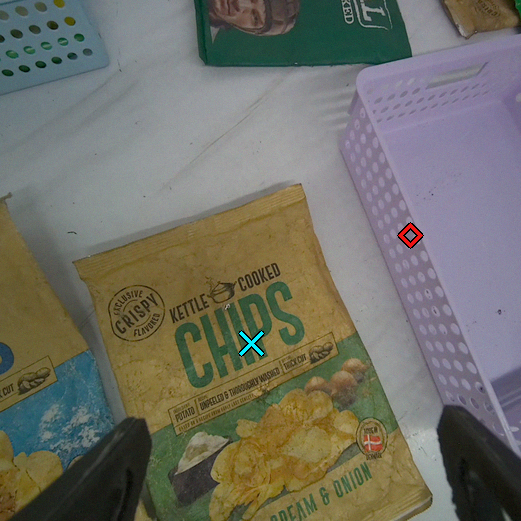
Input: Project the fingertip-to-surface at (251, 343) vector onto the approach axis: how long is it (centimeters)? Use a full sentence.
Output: Moving straight along its axis, the tool tip reaches the level of the surface at (251, 343) after 13.8 centimeters.
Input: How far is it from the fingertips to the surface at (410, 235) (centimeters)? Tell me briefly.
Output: Distance from the fingertips to the surface at (410, 235): 20.0 centimeters.
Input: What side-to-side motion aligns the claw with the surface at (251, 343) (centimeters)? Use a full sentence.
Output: To line the gripper up with the surface at (251, 343), it needs to move 1.9 centimeters left.
